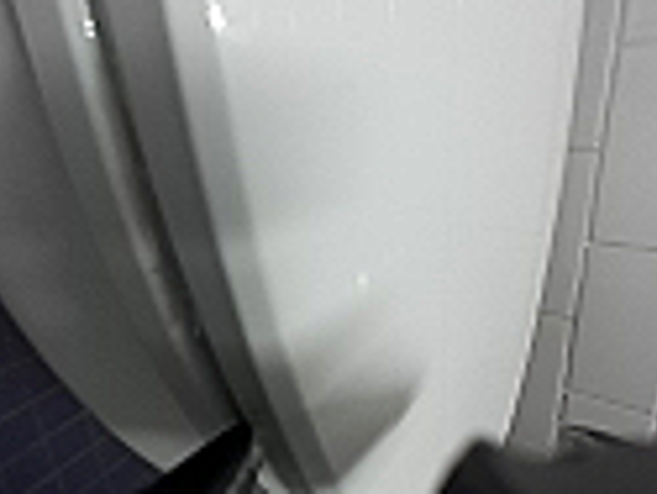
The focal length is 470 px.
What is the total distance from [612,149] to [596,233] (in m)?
0.07

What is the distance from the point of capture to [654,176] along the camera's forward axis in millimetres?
374

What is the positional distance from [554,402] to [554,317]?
91mm

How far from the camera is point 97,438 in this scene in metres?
0.59

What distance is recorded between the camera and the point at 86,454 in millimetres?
577

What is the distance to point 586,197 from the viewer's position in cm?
40.5

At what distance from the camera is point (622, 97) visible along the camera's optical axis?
0.37 metres

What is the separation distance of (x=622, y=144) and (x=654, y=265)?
10.3 cm

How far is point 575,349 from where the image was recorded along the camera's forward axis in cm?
44.3

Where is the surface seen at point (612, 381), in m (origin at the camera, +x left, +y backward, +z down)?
(-0.261, -0.433, 0.124)

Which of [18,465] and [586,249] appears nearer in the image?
[586,249]

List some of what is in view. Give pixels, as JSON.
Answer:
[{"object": "lid", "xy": [412, 197]}]

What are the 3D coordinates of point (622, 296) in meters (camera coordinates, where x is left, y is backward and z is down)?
(-0.254, -0.409, 0.043)

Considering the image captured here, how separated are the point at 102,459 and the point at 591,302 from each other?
1.967 ft

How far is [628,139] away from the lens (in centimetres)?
37.7

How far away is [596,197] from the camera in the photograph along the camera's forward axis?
0.40 meters
